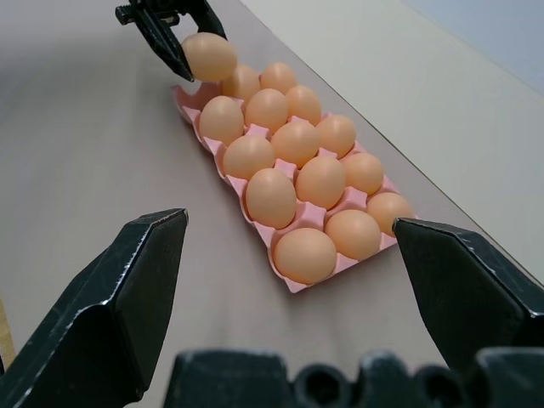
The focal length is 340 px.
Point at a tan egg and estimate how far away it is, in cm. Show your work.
Pixel: (304, 252)
Edges: (278, 241), (333, 269)
Span in pixels = √((333 - 278)² + (269 - 241)²) = 62 px
Actual span ≈ 4.3 cm
Distance = focal length · actual span / span in pixels = 340 · 4.3 / 62 = 23.6 cm
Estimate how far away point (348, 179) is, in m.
0.284
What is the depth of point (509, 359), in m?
0.050
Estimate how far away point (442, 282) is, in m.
0.078
